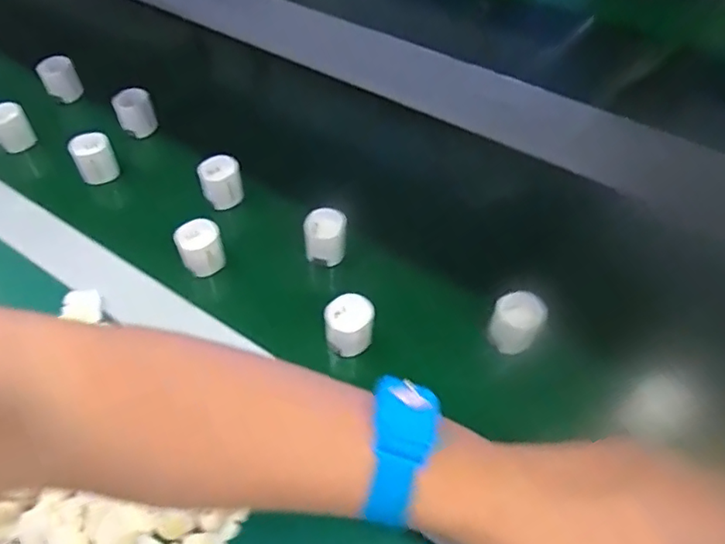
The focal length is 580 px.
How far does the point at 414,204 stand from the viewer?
99.8 cm

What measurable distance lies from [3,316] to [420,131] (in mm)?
711

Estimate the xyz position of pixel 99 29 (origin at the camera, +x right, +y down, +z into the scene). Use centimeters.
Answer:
(-44.5, -41.1, 94.5)

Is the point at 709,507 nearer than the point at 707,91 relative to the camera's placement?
Yes

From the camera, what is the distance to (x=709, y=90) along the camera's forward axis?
895 millimetres

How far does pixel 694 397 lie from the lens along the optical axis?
1.958ft

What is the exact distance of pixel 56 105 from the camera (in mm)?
564

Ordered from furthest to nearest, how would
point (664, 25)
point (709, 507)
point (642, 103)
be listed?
point (642, 103) → point (664, 25) → point (709, 507)

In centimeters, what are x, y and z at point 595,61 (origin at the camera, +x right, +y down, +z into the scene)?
(36.1, -32.8, 92.2)

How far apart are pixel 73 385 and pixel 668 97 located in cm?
97.0

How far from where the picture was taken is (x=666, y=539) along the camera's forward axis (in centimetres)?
22.9

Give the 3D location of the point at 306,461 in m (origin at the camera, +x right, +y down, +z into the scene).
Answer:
(-0.025, 0.084, 0.255)

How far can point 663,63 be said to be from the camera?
2.931 feet

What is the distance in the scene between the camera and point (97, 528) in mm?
308

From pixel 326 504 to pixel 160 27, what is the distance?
3.024 ft

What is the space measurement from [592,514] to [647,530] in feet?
0.063

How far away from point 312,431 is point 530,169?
74.4cm

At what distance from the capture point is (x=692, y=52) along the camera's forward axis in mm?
870

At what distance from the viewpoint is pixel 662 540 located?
0.229 m

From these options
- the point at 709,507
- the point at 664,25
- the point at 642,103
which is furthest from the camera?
the point at 642,103

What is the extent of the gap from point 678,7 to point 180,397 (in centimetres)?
88.5

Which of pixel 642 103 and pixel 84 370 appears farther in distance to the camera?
pixel 642 103

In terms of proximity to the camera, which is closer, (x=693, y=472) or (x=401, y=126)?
(x=693, y=472)
